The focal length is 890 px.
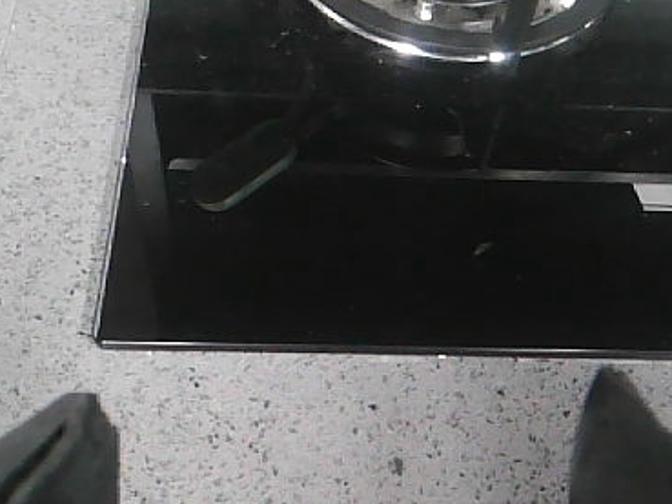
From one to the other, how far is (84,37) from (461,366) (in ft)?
0.759

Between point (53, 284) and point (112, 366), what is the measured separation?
0.140 feet

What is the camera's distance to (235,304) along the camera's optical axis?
1.102 feet

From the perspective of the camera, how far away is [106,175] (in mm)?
370

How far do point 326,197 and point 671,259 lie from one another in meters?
0.142

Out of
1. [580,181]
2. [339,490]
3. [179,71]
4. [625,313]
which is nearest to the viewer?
[339,490]

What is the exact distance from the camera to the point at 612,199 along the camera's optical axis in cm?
37.4

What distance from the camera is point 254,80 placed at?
40.2cm

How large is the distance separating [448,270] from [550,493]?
93 mm

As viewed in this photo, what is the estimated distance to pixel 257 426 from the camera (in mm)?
310

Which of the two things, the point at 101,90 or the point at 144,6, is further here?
the point at 144,6

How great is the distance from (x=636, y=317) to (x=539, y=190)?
0.068 meters

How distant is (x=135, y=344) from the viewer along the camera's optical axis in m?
0.325

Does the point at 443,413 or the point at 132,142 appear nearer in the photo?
the point at 443,413

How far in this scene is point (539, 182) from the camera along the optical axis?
14.83 inches

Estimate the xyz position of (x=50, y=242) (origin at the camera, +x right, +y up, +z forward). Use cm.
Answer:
(-11.0, 0.3, 35.0)

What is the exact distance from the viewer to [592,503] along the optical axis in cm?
11.0

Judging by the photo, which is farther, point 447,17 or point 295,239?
point 447,17

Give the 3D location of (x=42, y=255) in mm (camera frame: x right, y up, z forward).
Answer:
(-112, -1, 346)

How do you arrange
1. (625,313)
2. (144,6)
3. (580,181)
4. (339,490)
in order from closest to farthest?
(339,490) → (625,313) → (580,181) → (144,6)

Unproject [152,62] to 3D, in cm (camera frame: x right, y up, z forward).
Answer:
(-8.2, 8.5, 40.6)

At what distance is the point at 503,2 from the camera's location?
418mm

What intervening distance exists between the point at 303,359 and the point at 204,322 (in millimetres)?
39
